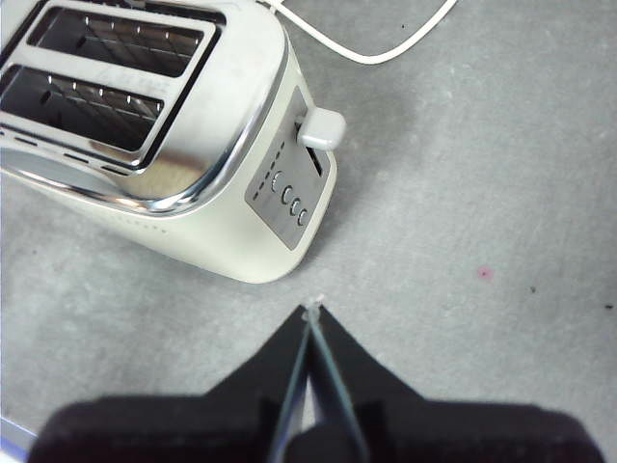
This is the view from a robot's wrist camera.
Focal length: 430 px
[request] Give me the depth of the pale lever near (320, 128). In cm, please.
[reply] Approx. 28.4 cm.
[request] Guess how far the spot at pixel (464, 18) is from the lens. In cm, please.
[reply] Approx. 45.3 cm.
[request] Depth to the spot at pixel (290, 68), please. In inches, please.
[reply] Approx. 10.5 in.
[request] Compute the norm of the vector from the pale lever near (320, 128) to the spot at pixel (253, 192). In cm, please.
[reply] Approx. 6.2 cm.
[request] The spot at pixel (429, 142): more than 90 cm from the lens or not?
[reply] No.
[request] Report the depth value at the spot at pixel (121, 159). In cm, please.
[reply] Approx. 25.0 cm.
